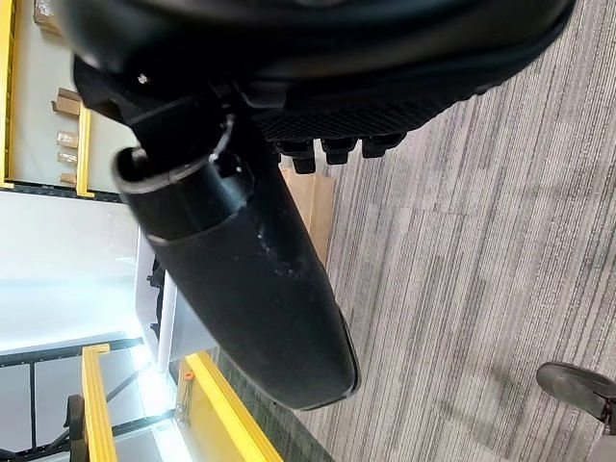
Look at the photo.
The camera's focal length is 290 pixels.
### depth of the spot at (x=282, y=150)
Approximately 4.1 inches.

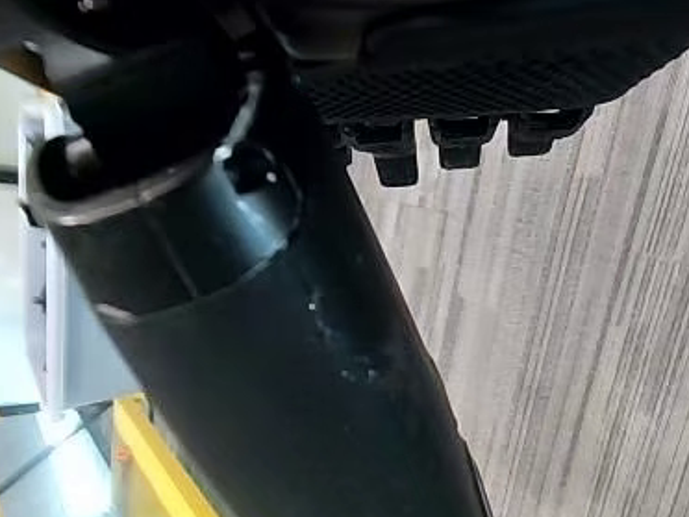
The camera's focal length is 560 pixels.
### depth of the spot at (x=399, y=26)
Approximately 2.3 inches.

